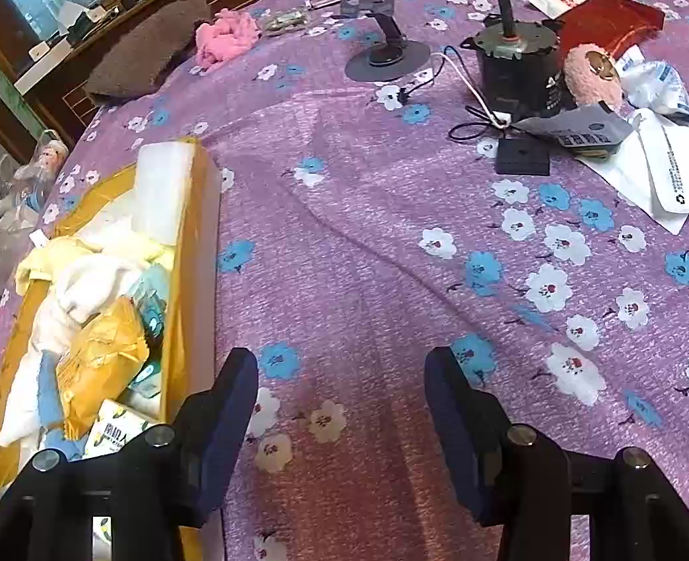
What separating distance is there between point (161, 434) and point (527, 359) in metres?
0.133

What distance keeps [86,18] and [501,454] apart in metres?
1.422

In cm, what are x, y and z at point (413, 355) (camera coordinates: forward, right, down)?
(17.7, 3.0, 3.3)

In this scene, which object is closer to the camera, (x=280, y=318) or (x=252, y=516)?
(x=252, y=516)

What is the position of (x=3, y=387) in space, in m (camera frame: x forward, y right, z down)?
(0.213, -0.247, 0.084)

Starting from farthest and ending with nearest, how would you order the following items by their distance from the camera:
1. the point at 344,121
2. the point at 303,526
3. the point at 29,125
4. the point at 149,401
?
the point at 29,125 → the point at 344,121 → the point at 149,401 → the point at 303,526

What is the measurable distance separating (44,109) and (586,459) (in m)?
1.615

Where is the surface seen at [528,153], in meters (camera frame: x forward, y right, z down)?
(0.209, 0.106, -0.071)

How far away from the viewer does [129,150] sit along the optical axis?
1.352ft

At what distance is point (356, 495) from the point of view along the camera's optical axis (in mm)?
152

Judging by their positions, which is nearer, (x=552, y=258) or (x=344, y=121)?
(x=552, y=258)

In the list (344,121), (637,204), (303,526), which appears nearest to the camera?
(303,526)

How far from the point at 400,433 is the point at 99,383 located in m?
0.160

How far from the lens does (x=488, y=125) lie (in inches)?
8.72

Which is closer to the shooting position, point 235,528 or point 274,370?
point 235,528

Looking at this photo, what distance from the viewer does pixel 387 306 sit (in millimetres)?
195

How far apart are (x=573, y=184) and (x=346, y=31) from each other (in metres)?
0.324

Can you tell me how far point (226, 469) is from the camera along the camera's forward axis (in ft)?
0.274

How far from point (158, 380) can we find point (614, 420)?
0.726 feet

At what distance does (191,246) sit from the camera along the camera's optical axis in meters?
0.218

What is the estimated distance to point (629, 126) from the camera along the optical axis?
15.0 centimetres

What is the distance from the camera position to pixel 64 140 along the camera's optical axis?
3.386 feet

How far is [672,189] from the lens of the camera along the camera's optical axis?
15.8cm
